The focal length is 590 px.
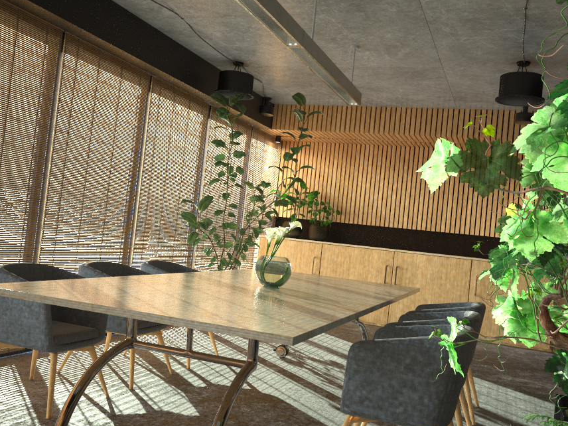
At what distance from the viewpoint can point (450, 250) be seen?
394 inches

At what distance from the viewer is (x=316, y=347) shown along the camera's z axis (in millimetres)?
7241

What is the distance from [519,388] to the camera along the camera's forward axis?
6.08 m

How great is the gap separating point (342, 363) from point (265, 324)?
154 inches

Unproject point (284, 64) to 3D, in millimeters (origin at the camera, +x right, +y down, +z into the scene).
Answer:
(5, -1893, 7503)

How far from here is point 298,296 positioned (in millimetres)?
4215

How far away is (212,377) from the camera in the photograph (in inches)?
210

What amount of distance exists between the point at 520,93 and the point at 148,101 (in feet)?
13.9

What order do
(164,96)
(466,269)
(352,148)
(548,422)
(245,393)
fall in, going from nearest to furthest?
(548,422) < (245,393) < (164,96) < (466,269) < (352,148)

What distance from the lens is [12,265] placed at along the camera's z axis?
437 centimetres

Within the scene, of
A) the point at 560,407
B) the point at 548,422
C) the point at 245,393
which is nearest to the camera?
the point at 548,422

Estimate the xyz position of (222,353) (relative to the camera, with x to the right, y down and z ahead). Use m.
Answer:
(-0.66, 1.52, 6.39)

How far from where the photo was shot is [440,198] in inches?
391

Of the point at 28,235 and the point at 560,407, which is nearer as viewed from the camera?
the point at 560,407

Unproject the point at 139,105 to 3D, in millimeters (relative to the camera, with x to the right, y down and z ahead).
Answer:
(-1674, -1244, 6875)

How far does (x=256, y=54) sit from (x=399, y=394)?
5.11 meters

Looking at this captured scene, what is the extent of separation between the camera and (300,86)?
854 cm

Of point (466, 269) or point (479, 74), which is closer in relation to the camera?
point (479, 74)

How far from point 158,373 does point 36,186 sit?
2.06 meters

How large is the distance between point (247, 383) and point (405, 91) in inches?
189

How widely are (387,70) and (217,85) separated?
7.08ft

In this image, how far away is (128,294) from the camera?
11.1 ft

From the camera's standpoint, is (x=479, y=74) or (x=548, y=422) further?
(x=479, y=74)
